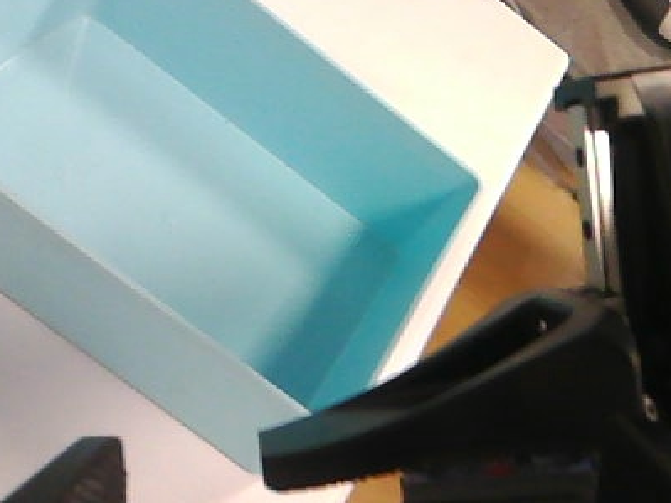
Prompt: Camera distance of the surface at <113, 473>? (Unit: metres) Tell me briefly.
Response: From where the picture was taken, the surface at <113, 473> is about 0.116 m away.

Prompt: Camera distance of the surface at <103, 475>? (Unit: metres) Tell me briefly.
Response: From where the picture was taken, the surface at <103, 475> is about 0.111 m away.

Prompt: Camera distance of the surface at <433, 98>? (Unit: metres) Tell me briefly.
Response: From where the picture was taken, the surface at <433, 98> is about 0.753 m away.

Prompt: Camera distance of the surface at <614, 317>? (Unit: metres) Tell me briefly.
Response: From where the picture was taken, the surface at <614, 317> is about 0.155 m away.

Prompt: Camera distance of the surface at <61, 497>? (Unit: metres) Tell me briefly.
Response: From where the picture was taken, the surface at <61, 497> is about 0.099 m away.

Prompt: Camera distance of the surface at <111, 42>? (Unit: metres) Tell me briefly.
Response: From where the picture was taken, the surface at <111, 42> is about 0.621 m away.

